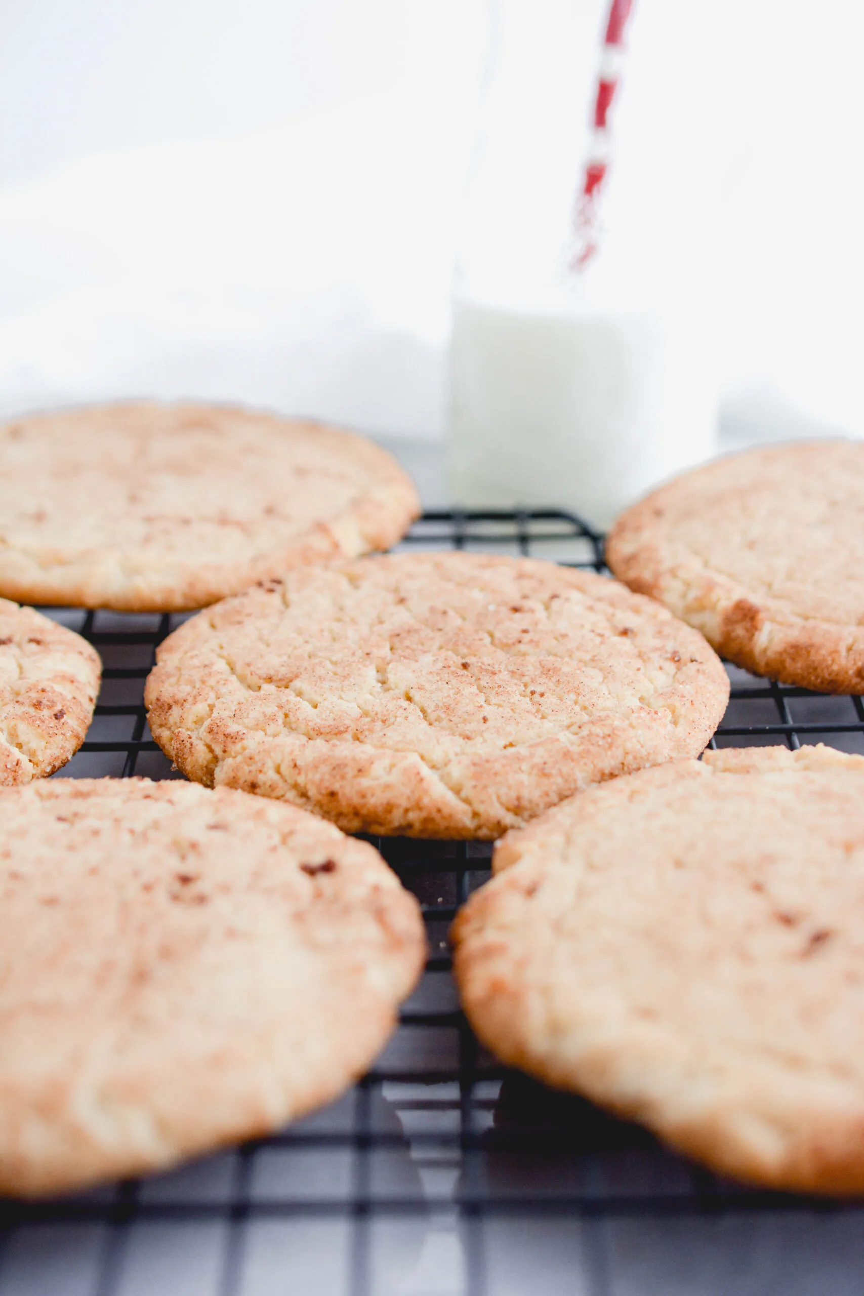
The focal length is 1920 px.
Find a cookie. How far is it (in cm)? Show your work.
Location: (430, 688)
Edge pixels: (145, 699), (726, 683)
Size in pixels = √((726 − 145)² + (699 − 683)²) = 581 px
True size ≈ 8.4 cm
Distance = focal length × true size / size in pixels = 1920 × 8.4 / 581 = 27.8 cm
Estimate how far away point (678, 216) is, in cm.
36.2
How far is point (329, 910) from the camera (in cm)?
23.5
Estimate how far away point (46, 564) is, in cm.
31.7
